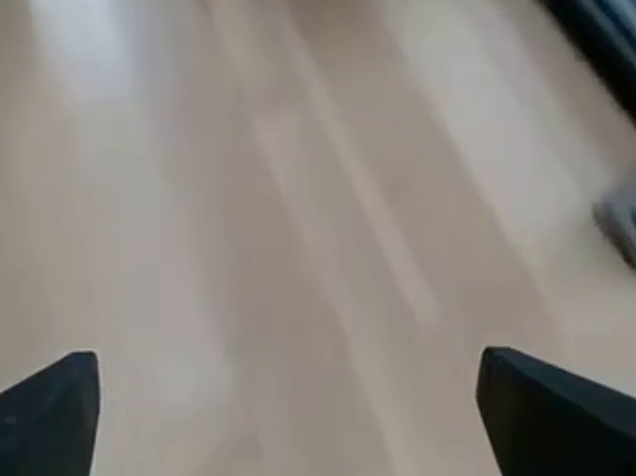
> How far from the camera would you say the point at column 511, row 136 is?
13.9 in
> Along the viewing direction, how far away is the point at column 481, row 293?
11.8 in
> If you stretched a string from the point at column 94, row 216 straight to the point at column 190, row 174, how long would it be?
1.9 in
